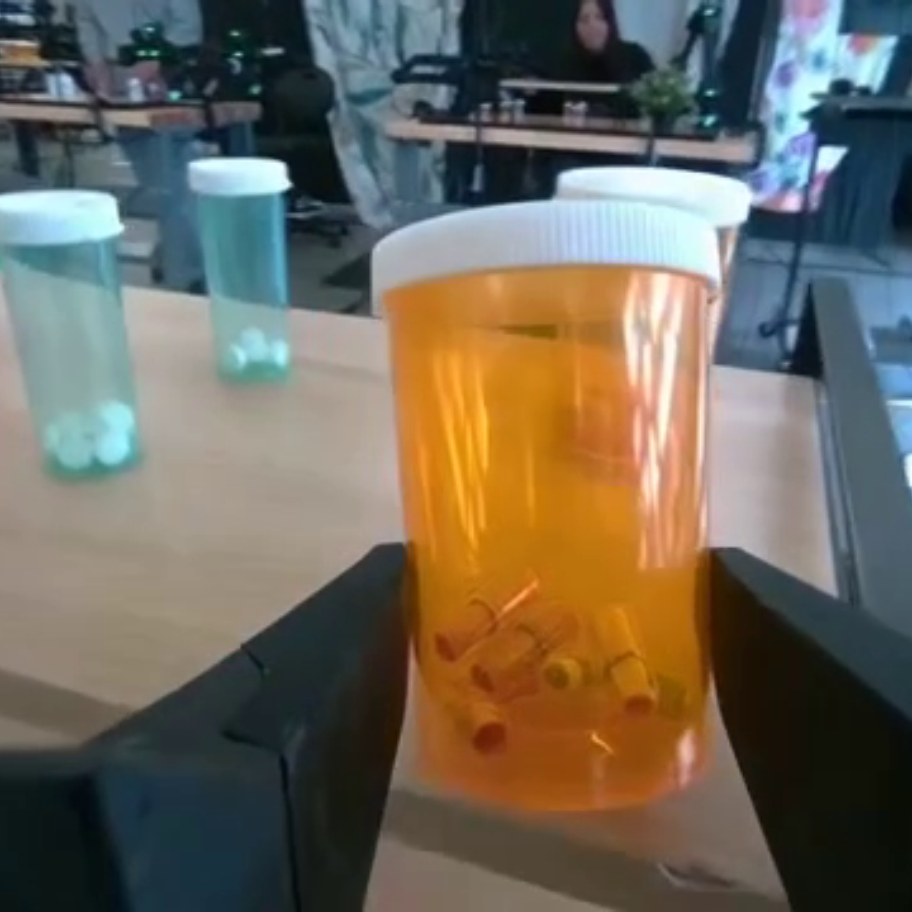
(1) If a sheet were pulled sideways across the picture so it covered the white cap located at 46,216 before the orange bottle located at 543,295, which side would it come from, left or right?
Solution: Left.
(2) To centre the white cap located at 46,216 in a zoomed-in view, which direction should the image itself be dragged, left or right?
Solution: Right.
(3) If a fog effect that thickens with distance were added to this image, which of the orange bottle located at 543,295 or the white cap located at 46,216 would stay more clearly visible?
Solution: The orange bottle.
